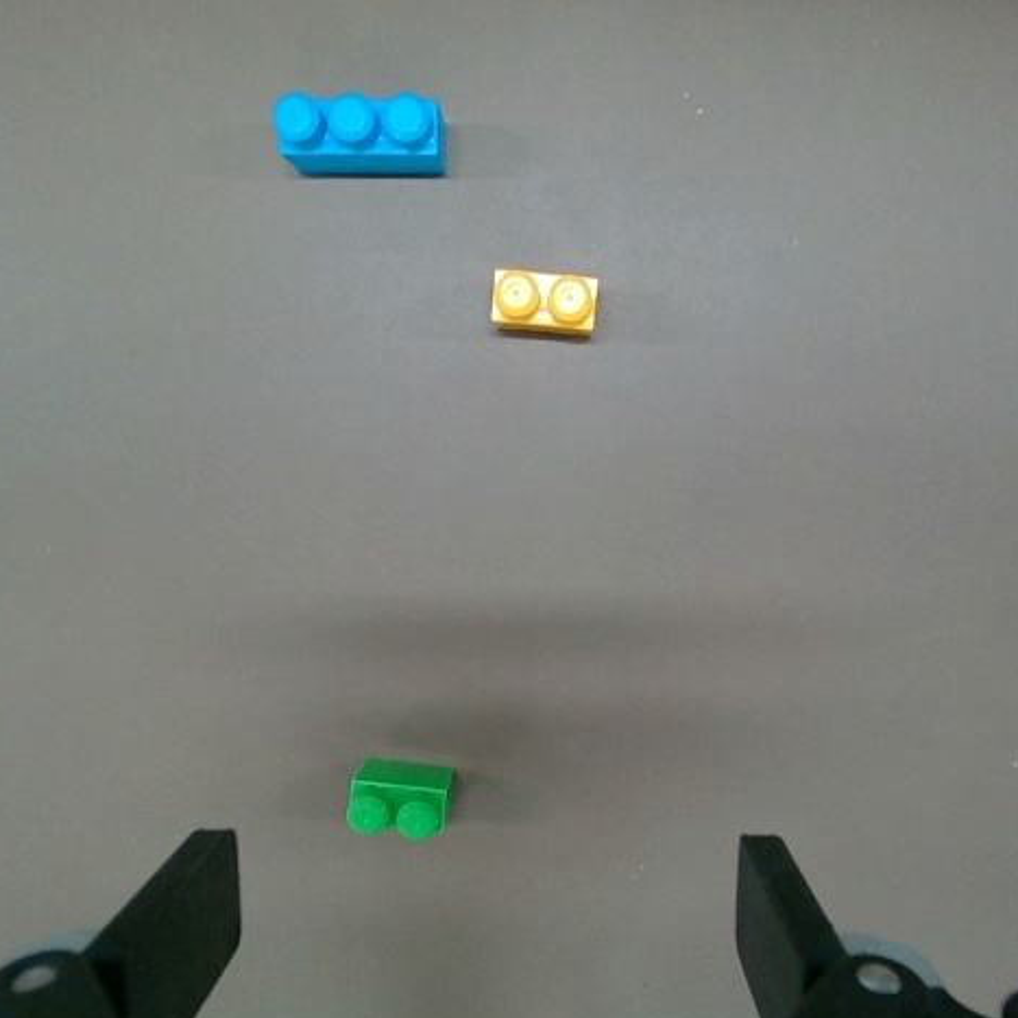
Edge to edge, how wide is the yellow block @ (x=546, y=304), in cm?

3 cm

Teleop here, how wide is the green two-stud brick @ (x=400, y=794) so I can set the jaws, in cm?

6 cm

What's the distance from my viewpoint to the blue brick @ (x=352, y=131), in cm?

48 cm

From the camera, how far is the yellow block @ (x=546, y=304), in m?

0.50 m

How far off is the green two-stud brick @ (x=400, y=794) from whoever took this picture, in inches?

21 in

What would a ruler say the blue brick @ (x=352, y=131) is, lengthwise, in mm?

93 mm

